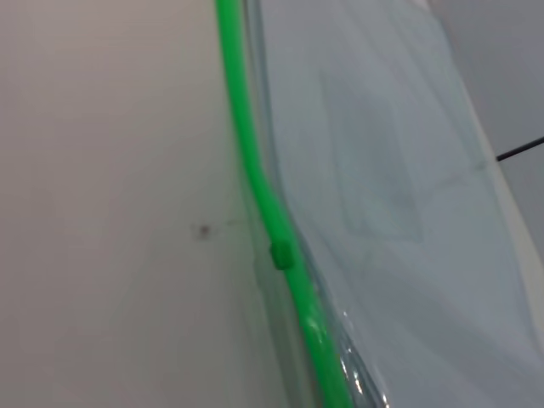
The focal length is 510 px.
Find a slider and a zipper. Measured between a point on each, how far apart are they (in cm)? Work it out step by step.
Slider: pixel (281, 255), depth ≈ 22.2 cm
Zipper: pixel (258, 186), depth ≈ 23.0 cm
Offset in the image plane ≈ 3.2 cm
Depth offset = 23.0 - 22.2 = 0.8 cm
Straight-line distance = √(offset in the image plane² + depth offset²) = √(3.2² + 0.8²) = 3.3 cm
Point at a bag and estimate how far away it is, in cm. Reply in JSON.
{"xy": [391, 169], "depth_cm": 30.4}
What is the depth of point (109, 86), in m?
0.20
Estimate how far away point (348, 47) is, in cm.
31.9
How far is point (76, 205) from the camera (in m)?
0.17
